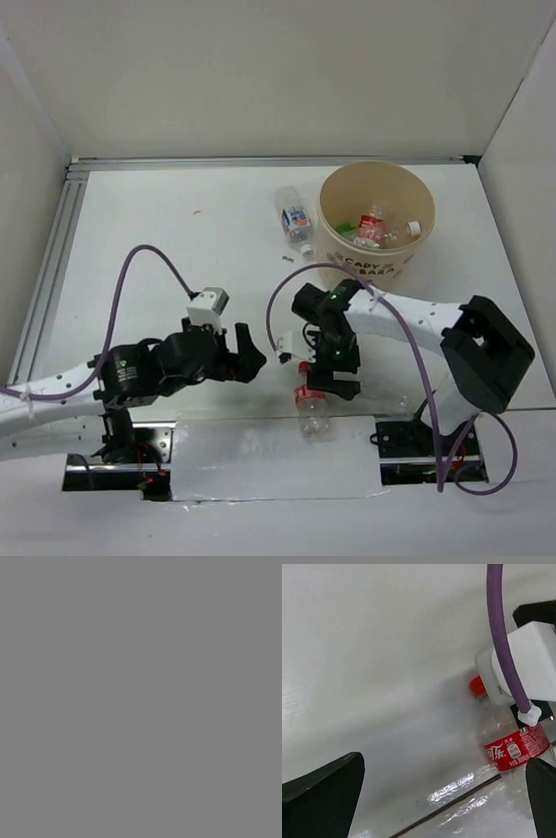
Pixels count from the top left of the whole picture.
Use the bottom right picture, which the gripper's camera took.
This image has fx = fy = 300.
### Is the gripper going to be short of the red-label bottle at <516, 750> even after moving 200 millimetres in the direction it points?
no

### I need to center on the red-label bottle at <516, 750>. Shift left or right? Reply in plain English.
To line up with the red-label bottle at <516, 750>, the gripper must shift right.

